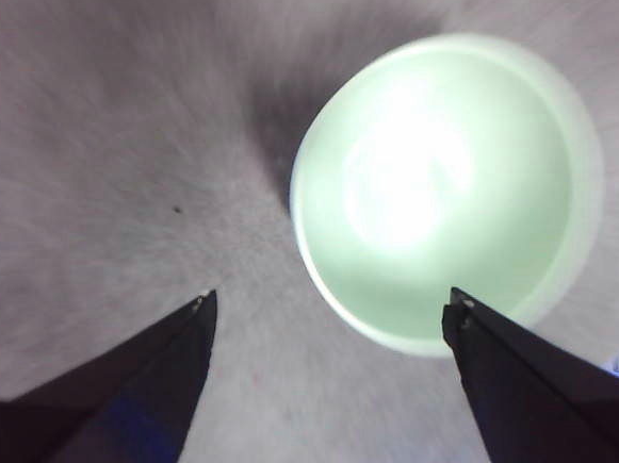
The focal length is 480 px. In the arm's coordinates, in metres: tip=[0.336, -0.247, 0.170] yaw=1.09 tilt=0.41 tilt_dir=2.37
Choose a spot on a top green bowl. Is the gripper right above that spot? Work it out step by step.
Top green bowl: pixel (442, 192)
Where the gripper would land: (300, 263)
Offset right in the image ~ 0.085 m
Offset up in the image ~ 0.042 m
Image right, in the arm's axes = (cos(yaw), sin(yaw)) = (cos(1.09), sin(1.09)) = (0.462, 0.887)
Image up, in the arm's axes = (-sin(yaw), cos(yaw)) = (-0.887, 0.462)
Move = offset right * image right + offset up * image up = 0.085 * (0.462, 0.887) + 0.042 * (-0.887, 0.462) = (0.002, 0.095) m
New position = tip + move = (0.336, -0.247) + (0.002, 0.095) = (0.338, -0.152) m
Length of the move = sqrt(0.002**2 + 0.095**2) = 0.095 m
Lined up (within 0.02 m)? 0.095 >= 0.02, so no
